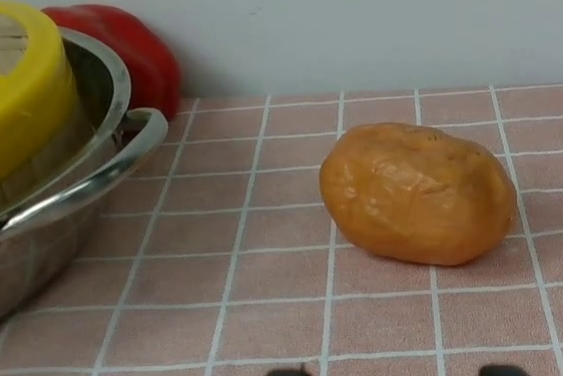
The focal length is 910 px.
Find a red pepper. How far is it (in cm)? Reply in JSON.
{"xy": [95, 19], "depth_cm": 53.3}
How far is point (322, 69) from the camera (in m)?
0.58
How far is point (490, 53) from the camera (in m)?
0.57
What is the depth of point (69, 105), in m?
0.42
